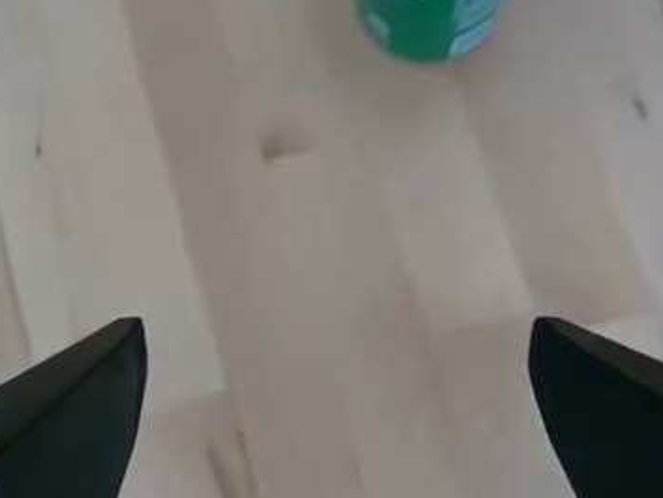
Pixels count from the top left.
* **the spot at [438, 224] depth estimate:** 28 cm
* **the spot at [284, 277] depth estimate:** 29 cm
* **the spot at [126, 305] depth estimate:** 29 cm
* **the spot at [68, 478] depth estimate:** 7 cm
